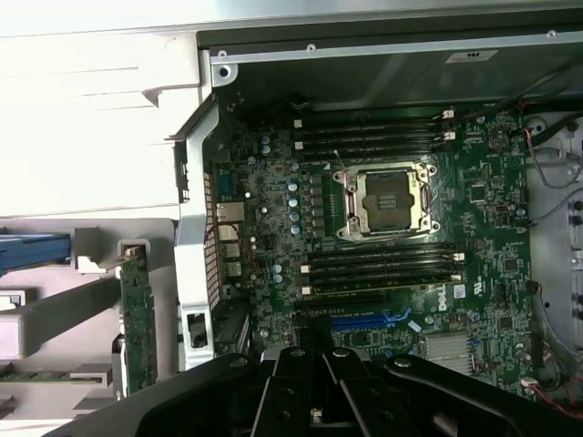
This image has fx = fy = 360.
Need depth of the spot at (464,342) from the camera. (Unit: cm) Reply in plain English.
The spot at (464,342) sits 35.5 cm from the camera.
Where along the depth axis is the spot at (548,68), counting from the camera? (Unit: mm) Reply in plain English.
Seen from the camera, the spot at (548,68) lies at a depth of 266 mm.
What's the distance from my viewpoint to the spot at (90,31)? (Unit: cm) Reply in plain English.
The depth of the spot at (90,31) is 36.2 cm.
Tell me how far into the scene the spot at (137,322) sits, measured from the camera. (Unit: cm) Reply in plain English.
The distance from the camera to the spot at (137,322) is 30.9 cm.
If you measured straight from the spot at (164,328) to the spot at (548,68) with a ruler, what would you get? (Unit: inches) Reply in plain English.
The segment joining the spot at (164,328) and the spot at (548,68) has a length of 16.1 in.
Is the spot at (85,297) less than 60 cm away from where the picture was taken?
Yes
